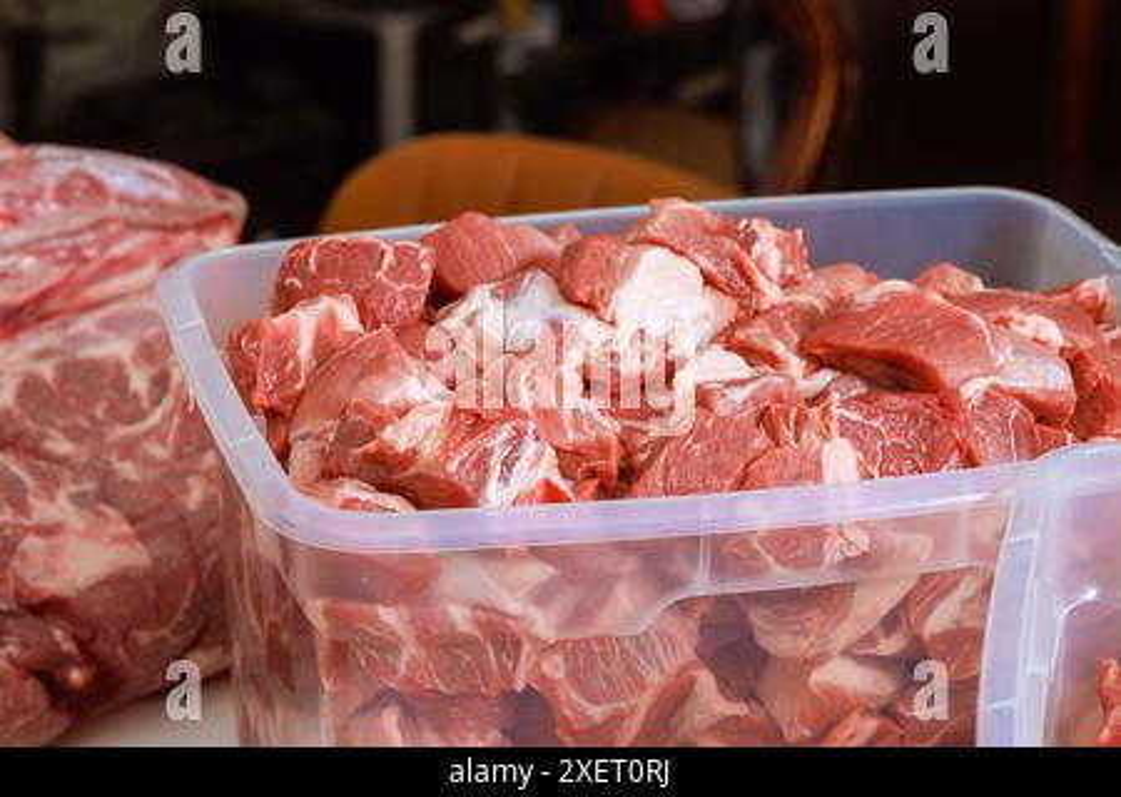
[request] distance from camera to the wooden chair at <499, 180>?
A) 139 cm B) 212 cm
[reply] B
